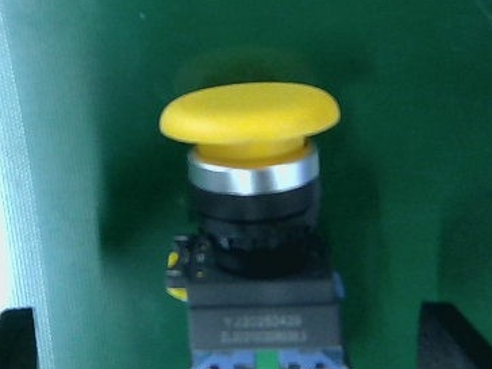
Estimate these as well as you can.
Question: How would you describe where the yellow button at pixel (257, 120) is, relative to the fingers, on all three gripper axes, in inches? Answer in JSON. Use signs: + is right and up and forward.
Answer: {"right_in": 0.2, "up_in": 2.1, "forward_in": -0.6}

